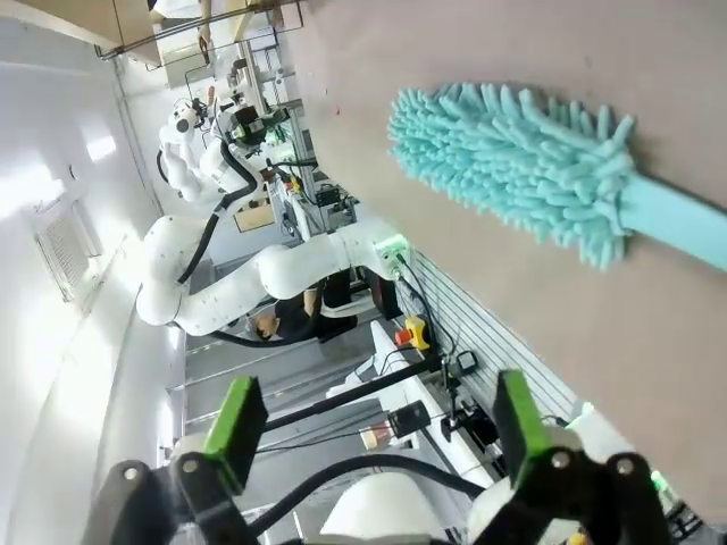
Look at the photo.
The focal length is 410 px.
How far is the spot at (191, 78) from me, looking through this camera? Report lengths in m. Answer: 5.166
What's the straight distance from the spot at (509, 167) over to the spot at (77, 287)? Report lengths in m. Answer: 3.327
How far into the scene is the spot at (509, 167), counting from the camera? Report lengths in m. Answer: 0.307
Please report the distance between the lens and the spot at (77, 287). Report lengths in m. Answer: 2.658
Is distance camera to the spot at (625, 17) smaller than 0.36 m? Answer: yes
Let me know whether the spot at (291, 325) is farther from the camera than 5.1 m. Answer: no
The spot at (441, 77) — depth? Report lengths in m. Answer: 0.393
